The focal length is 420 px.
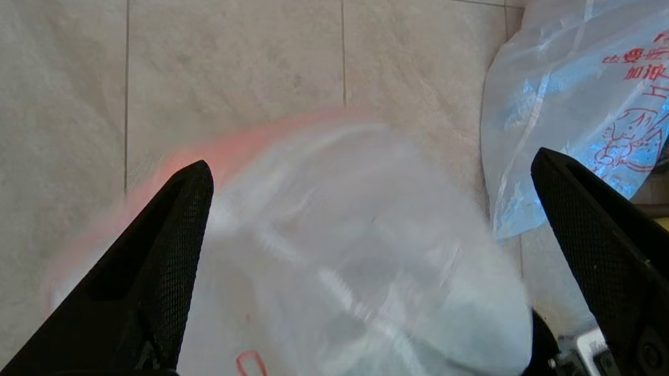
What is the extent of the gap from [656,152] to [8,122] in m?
0.917

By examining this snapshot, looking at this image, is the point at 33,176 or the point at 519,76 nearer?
the point at 33,176

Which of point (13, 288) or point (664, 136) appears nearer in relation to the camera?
point (13, 288)

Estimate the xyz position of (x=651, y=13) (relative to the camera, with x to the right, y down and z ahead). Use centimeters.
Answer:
(39.3, -21.7, 51.7)

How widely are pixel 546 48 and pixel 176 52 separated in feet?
1.766

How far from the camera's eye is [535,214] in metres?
0.672

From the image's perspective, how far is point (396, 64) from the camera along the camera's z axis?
686 mm

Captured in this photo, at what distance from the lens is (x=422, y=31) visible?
0.705 m

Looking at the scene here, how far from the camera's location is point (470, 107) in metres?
0.713

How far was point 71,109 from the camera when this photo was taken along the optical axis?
1.790 feet

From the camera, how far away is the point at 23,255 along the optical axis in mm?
521

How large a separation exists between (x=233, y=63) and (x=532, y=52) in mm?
450

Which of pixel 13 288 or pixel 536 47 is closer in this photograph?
pixel 13 288

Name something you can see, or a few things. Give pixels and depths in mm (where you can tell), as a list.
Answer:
- full trash bag (339, 284)
- new bag (595, 77): 576 mm

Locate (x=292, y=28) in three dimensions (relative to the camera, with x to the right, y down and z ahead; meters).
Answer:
(-0.065, -0.244, 0.643)

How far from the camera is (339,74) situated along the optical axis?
2.158 ft

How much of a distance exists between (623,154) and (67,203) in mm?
780

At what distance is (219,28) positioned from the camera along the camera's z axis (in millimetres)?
611
